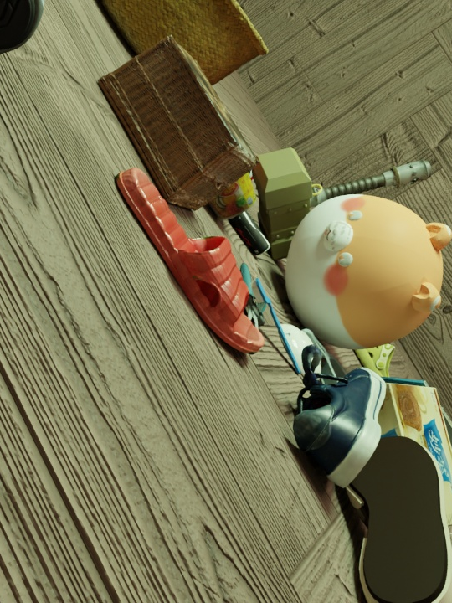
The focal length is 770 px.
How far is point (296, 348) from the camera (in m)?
1.122
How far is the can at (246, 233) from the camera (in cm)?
126.4
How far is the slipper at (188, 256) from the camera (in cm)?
83.7
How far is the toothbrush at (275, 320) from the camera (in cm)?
103.0
